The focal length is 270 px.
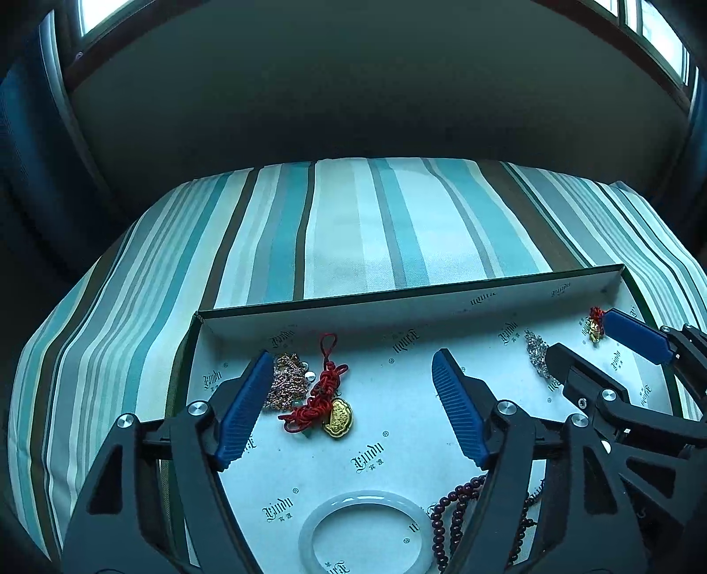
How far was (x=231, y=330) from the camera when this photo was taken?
155mm

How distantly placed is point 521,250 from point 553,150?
580 mm

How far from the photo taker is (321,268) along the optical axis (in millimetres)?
208

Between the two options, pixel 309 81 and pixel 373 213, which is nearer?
pixel 373 213

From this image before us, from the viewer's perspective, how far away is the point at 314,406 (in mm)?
133

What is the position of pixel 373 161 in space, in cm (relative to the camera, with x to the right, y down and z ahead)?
(2.5, -15.6, 31.5)

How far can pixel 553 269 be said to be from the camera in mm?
199

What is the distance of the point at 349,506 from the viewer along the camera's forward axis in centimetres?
10.7

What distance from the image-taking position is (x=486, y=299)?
155mm

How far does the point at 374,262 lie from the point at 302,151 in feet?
1.464

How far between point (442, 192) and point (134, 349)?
0.331 meters

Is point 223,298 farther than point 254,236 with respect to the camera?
No

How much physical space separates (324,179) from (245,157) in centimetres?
34.9

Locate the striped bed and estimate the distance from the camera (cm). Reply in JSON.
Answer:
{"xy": [376, 230], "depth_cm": 22.7}

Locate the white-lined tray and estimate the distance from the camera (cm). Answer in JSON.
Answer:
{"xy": [442, 305], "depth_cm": 15.4}

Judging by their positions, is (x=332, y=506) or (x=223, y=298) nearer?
(x=332, y=506)

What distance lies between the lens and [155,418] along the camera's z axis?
0.136m

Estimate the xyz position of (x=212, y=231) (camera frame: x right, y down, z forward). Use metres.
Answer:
(-0.160, -0.062, 0.275)

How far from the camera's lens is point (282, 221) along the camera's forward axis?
0.862 ft
